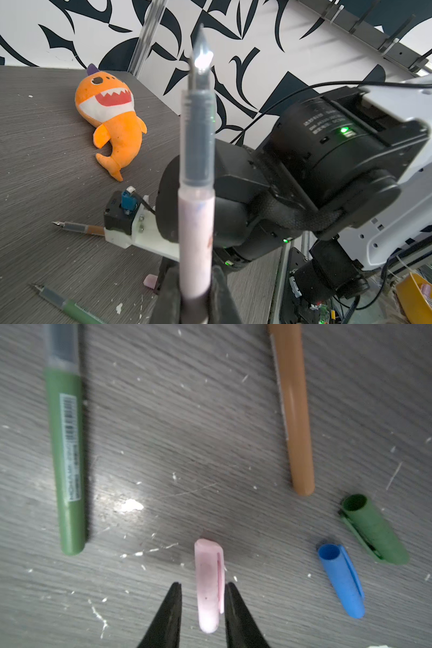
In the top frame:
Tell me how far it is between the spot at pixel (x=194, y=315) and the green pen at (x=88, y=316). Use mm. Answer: 241 mm
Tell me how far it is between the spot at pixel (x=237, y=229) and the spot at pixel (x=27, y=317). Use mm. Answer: 239 mm
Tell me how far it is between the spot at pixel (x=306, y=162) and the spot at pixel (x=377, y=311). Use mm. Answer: 613 mm
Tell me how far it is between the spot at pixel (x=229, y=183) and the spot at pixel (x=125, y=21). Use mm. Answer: 763 mm
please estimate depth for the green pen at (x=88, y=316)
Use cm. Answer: 23 cm
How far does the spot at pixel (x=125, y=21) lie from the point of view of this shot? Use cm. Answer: 68 cm
